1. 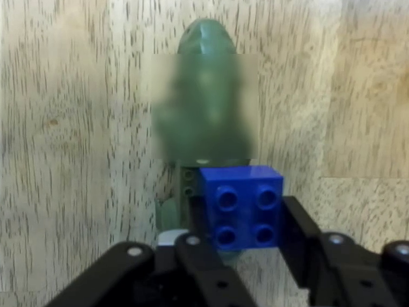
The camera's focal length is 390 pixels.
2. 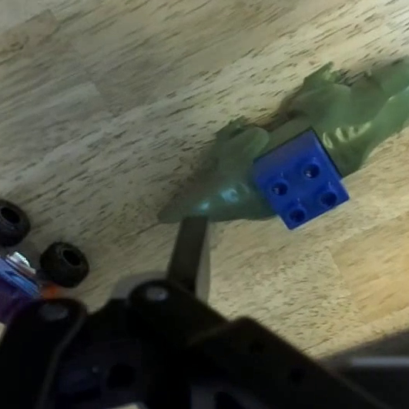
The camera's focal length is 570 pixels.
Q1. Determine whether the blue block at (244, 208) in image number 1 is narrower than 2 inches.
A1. yes

